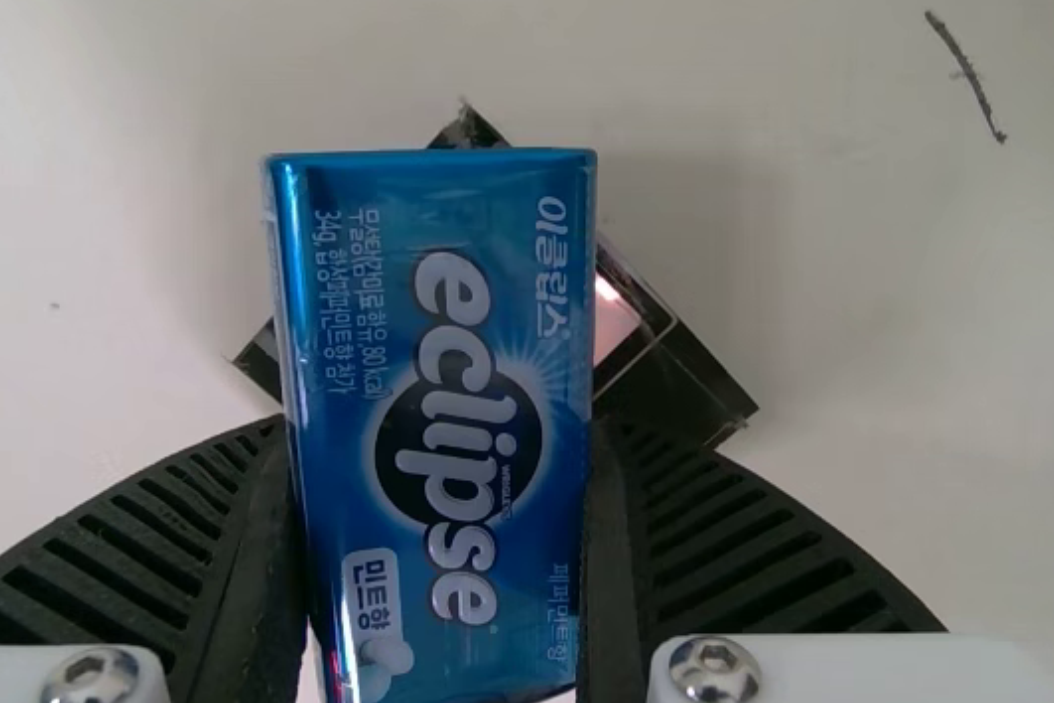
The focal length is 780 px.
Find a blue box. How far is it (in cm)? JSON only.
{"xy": [435, 269], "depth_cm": 9.0}
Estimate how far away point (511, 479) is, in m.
0.099
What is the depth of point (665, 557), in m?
0.085
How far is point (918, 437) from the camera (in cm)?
13.4
